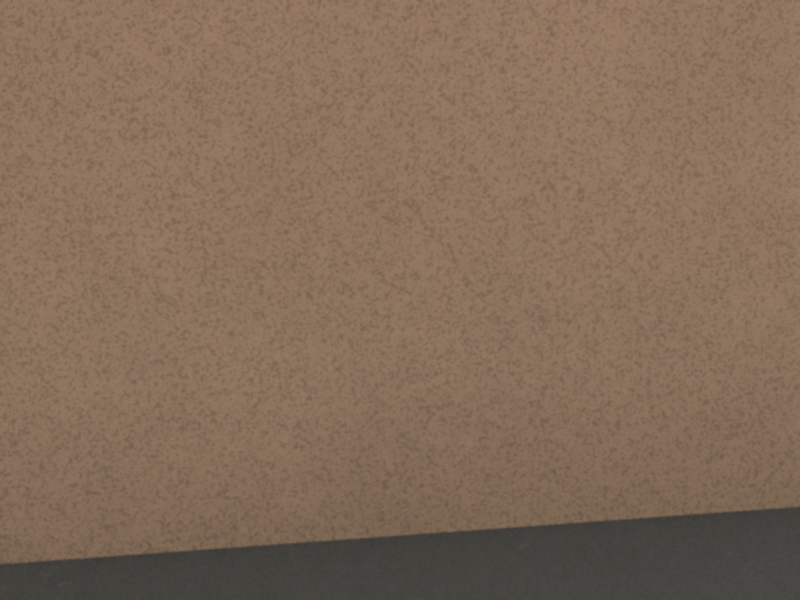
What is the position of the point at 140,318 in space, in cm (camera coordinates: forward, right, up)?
(69.3, -6.9, -0.5)

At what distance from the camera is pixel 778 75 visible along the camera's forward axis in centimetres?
70.2

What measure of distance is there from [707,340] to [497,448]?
0.065m

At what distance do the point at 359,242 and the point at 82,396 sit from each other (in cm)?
8.5

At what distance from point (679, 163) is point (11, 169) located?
17.8 cm

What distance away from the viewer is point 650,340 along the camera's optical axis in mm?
718

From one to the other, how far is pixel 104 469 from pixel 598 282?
0.143 meters

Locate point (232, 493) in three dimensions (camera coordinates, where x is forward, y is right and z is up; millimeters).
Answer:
(711, -46, -53)

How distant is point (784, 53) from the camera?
0.701 metres

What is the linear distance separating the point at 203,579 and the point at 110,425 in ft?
0.158

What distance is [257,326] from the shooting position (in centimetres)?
69.9

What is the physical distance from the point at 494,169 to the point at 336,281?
0.170ft

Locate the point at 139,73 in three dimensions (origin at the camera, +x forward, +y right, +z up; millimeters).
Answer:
(675, -67, 59)

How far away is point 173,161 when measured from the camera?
2.240 ft

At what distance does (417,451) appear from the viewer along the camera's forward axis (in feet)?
2.349

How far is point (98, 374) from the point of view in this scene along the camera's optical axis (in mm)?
696

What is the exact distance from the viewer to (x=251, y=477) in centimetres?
71.1

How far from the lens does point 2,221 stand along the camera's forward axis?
26.78 inches
